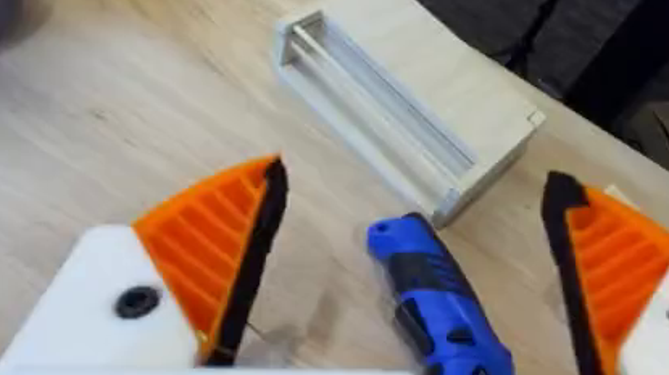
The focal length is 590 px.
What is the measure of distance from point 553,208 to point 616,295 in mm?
38

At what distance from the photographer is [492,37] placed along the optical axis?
1.810m

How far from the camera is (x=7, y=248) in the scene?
14.56 inches

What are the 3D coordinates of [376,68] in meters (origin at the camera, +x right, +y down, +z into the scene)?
(0.031, -0.087, 0.426)

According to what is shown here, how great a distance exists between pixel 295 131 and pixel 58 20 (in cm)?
19.4

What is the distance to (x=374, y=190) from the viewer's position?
432mm

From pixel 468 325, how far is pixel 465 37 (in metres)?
1.569

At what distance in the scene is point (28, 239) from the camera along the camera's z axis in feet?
1.228

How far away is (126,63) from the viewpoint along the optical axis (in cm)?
44.8

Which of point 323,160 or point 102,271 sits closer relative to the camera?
point 102,271

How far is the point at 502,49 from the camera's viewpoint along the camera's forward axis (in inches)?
70.46

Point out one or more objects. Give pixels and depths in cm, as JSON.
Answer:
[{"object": "blue pen-shaped electric screwdriver", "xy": [447, 330], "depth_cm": 35.1}]

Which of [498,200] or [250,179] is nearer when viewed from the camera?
[250,179]

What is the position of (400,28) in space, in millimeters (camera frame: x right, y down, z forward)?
(51, -123, 445)

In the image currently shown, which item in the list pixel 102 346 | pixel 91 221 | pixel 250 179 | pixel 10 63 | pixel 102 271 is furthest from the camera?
pixel 10 63

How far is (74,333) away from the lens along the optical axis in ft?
0.498

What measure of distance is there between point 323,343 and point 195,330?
22.8 centimetres

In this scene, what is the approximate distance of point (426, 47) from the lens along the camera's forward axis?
44.0 cm
